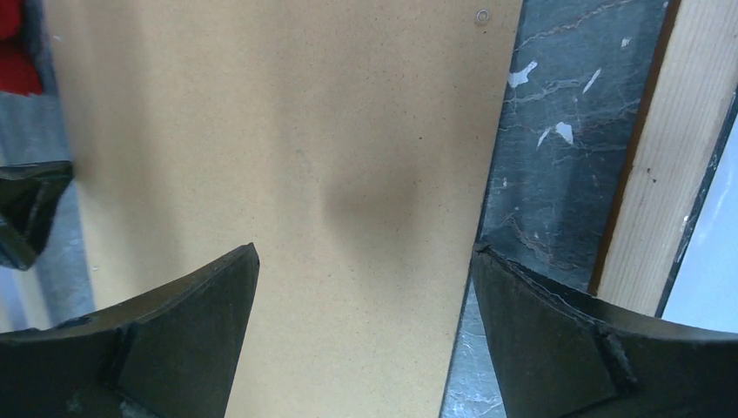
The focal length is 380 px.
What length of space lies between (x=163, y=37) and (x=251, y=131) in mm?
79

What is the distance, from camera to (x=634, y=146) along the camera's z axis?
0.119 m

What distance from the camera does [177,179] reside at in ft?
0.769

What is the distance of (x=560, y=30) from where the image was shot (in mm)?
121

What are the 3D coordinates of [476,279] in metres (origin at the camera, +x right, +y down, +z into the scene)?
(0.042, 0.026, 0.143)

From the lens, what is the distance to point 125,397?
2.71 inches

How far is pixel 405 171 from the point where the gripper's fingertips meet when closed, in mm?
39

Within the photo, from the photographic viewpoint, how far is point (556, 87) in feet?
0.411

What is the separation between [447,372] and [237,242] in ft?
0.446

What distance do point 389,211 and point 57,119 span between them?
28.4 cm

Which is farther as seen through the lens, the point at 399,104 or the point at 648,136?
the point at 399,104

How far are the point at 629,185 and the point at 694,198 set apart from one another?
0.057 feet

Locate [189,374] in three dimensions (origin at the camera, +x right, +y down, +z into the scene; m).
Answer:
(-0.044, 0.041, 0.093)

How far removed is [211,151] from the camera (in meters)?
0.212

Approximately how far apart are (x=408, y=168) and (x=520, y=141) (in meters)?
0.045

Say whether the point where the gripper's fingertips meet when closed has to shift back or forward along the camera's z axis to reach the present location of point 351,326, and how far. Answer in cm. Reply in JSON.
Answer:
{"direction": "forward", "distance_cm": 4.6}

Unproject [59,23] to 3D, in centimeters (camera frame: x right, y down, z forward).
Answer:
(-20.8, -12.7, 25.2)

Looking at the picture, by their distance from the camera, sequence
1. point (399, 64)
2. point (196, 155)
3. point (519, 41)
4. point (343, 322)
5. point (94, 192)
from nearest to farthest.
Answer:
point (519, 41) → point (399, 64) → point (343, 322) → point (196, 155) → point (94, 192)

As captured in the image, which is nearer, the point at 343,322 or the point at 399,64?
the point at 399,64

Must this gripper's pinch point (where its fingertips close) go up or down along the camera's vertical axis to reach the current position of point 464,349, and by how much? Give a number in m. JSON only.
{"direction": "down", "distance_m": 0.045}

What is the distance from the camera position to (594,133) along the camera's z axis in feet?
0.405

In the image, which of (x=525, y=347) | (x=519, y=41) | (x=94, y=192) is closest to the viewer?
(x=525, y=347)

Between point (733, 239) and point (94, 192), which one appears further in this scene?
point (94, 192)

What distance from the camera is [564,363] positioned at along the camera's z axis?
0.080m

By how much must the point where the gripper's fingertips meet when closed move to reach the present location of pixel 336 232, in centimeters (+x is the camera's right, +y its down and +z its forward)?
(-1.3, -0.6, 3.5)

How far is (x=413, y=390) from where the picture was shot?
18.6 cm

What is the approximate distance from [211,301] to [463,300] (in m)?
0.102
